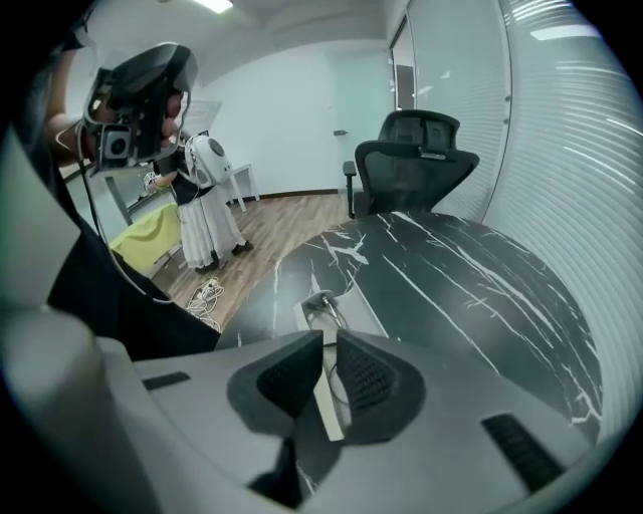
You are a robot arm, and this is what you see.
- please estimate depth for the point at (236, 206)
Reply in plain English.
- The z-distance from the camera to the point at (236, 206) is 281.7 cm.
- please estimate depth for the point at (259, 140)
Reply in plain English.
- The z-distance from the camera to the point at (259, 140) is 217.1 cm.
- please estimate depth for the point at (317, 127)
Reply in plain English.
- The z-distance from the camera to the point at (317, 127) is 197.8 cm.
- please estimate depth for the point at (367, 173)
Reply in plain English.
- The z-distance from the camera to the point at (367, 173) is 58.7 cm.
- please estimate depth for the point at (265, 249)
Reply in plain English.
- The z-distance from the camera to the point at (265, 249) is 157.3 cm.
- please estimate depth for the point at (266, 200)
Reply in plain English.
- The z-distance from the camera to the point at (266, 200) is 280.6 cm.
